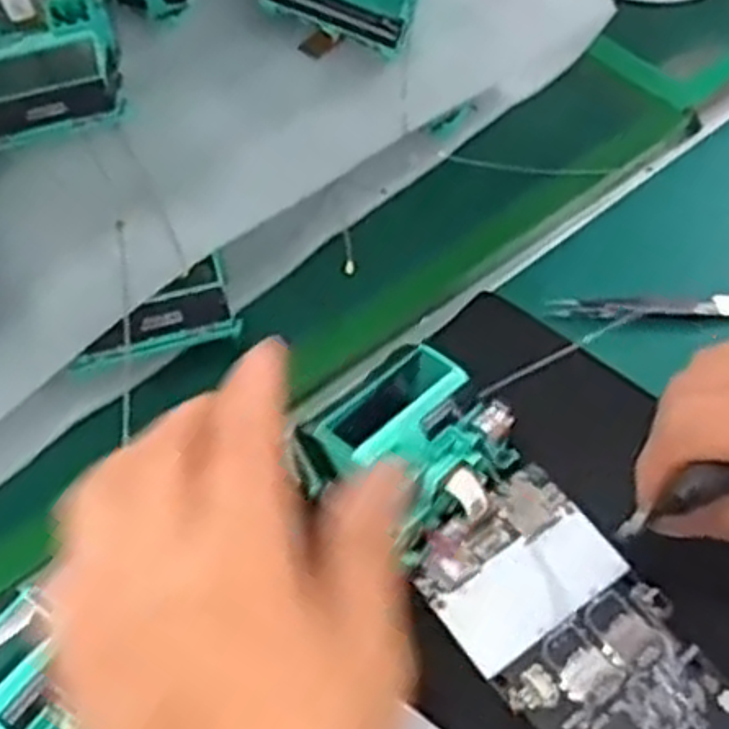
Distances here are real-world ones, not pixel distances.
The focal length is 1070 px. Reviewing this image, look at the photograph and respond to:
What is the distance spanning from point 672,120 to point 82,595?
397 mm

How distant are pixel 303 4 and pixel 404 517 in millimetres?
243

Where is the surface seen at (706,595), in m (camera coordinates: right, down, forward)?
(0.122, 0.081, 0.388)

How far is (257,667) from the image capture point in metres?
0.264

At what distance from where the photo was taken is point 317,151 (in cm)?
46.2

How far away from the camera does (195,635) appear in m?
0.266

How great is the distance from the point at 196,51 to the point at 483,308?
0.565ft

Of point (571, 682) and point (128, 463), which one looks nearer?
point (128, 463)

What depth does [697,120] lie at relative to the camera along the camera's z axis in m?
0.548

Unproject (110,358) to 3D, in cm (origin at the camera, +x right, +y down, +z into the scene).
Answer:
(-9.7, -0.4, 41.8)

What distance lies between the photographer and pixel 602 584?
393mm

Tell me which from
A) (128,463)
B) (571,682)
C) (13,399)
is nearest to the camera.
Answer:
(128,463)

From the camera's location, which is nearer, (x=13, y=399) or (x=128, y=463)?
(x=128, y=463)

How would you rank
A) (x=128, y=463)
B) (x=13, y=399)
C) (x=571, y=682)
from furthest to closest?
(x=13, y=399), (x=571, y=682), (x=128, y=463)

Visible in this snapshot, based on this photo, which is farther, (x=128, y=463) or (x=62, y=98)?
(x=62, y=98)

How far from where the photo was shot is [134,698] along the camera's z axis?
0.861 ft

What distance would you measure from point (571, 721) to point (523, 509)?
0.076 meters

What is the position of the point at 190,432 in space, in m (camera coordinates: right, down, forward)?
(-0.049, 0.018, 0.311)

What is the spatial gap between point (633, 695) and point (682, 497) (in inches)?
3.54

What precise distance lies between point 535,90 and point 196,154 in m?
0.199

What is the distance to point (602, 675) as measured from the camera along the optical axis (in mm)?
376

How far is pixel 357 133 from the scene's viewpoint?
466 mm

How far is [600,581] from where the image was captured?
0.394m
